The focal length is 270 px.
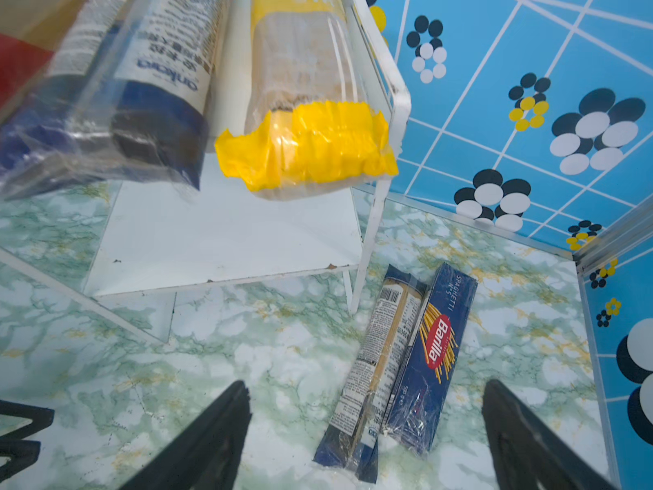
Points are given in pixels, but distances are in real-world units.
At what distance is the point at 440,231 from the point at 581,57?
0.325 m

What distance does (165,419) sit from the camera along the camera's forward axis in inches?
15.59

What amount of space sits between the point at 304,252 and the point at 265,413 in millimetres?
223

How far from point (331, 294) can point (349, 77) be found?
0.377 metres

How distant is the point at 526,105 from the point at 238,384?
0.511m

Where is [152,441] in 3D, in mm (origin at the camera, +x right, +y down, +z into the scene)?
(-213, 230, 384)

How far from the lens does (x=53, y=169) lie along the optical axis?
134mm

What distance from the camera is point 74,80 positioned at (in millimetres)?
136

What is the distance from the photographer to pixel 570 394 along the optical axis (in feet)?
1.268

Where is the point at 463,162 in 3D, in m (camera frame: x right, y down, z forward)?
(0.269, -0.151, 0.497)

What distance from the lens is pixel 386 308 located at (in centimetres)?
43.1

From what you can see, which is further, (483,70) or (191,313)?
(191,313)

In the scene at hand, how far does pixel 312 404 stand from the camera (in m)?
0.395

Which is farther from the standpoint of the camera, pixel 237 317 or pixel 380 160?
pixel 237 317

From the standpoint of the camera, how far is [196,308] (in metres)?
0.470

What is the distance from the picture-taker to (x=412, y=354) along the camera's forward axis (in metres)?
0.389
